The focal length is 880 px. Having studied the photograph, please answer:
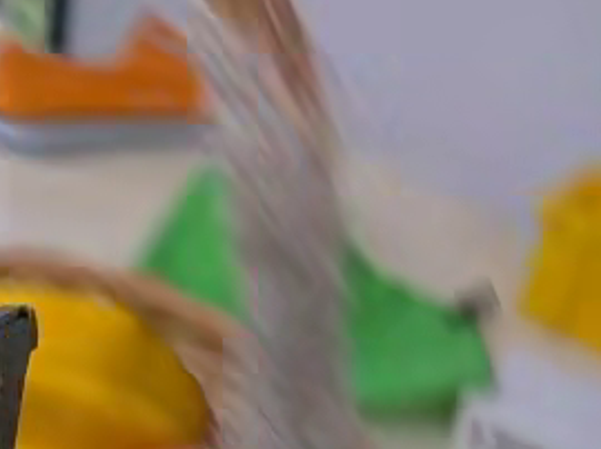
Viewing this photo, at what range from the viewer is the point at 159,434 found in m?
0.231

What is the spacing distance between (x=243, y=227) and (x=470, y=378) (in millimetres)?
350

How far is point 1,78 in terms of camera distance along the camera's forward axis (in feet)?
1.917

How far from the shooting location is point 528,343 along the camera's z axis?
19.54 inches

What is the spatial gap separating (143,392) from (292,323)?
138 millimetres

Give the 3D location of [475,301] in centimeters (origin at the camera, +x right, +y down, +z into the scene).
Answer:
(10.3, 4.6, 52.7)

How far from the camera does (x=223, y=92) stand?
0.103m

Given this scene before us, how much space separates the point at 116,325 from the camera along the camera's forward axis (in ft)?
0.797

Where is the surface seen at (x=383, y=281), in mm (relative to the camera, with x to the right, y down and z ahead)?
(48, 34, 519)

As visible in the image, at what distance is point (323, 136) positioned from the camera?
0.342 ft

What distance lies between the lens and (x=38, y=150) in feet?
1.974

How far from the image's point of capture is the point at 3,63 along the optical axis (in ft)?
1.940

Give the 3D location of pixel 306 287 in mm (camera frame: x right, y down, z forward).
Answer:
(1, 8, 107)

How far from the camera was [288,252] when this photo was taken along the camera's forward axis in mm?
106
